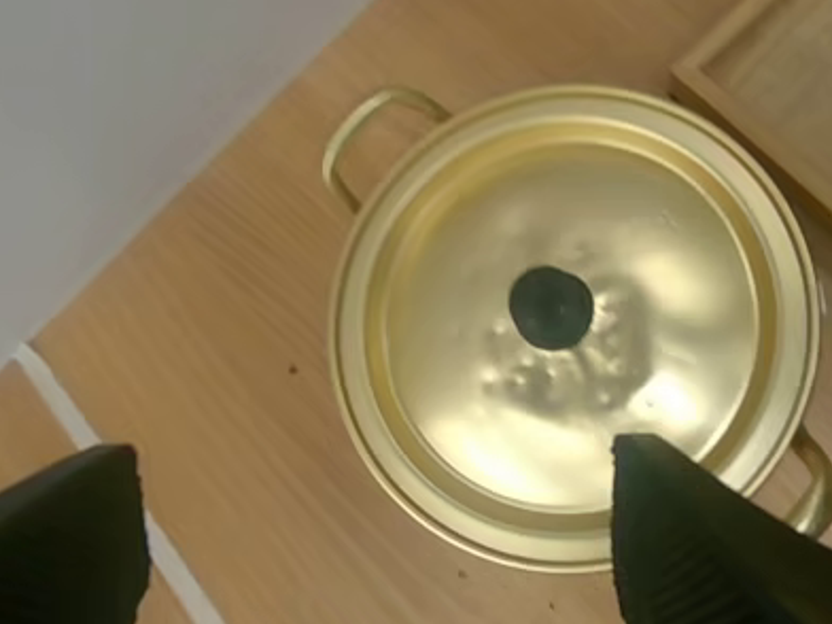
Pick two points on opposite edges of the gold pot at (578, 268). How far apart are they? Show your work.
Real size ≈ 17.2 cm
Opposite edges: (329, 334), (819, 317)
Size in the image = √((819 - 329)² + (334 - 317)²) = 490 px
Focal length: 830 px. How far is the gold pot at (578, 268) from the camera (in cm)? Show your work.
Depth = focal length × real size / size in the image = 830 × 17.2 / 490 = 29.1 cm
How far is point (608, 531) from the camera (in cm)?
27.2
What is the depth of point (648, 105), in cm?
29.7
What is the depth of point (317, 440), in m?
0.38
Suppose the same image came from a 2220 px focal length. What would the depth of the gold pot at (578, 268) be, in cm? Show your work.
Depth = focal length × real size / size in the image = 2220 × 17.2 / 490 = 77.9 cm
